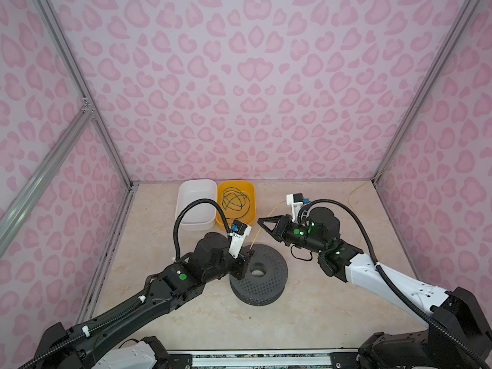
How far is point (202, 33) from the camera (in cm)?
80.8
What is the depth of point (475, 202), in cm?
76.5
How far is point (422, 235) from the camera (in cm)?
98.0
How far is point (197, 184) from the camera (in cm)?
114.2
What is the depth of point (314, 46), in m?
0.839
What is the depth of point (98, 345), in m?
0.422
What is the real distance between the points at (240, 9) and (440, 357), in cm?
95.5
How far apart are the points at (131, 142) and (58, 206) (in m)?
0.400
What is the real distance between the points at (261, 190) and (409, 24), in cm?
76.0
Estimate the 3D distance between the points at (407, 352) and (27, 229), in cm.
97.2
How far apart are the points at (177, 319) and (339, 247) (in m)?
0.560
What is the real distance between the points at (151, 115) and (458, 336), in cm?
106.2
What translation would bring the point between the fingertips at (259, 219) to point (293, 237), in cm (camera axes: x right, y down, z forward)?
8.2, 4.2, -8.3
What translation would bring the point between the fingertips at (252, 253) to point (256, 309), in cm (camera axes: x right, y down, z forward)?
1.6, 20.5, 9.9
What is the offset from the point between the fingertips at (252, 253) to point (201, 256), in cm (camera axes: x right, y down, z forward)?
-12.1, -3.0, -19.6
